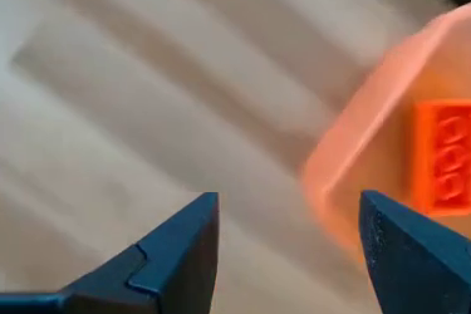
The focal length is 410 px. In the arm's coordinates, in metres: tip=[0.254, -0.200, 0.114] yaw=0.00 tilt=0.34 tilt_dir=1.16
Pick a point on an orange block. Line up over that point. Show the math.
Orange block: pixel (446, 118)
Going straight down, the gripper lands at: (243, 157)
Gap right in the picture ≈ 0.114 m
Gap up in the picture ≈ 0.023 m
Picture right, in the arm's axes = (cos(yaw), sin(yaw)) = (cos(0.00), sin(0.00)) = (1.000, 0.000)
Picture up, in the arm's axes = (-sin(yaw), cos(yaw)) = (0.000, 1.000)
Move = gap right × picture right + gap up × picture up = 0.114 × (1.000, 0.000) + 0.023 × (0.000, 1.000) = (0.114, 0.023) m
Target = tip + move = (0.254, -0.200) + (0.114, 0.023) = (0.368, -0.177) m
Distance to move = √(0.114² + 0.023²) = 0.116 m
Lined up to begin with (within 0.02 m)? 0.116 ≥ 0.02, so no
